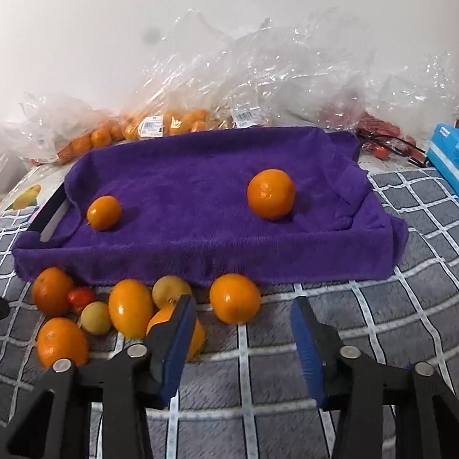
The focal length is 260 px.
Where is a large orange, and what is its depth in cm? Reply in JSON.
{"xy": [272, 188], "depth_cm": 20.3}
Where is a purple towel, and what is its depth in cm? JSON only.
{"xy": [188, 222], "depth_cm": 23.2}
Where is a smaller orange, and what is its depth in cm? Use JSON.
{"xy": [104, 213], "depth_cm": 21.8}
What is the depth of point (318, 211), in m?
0.230
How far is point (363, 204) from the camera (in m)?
0.195
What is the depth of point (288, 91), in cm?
30.6
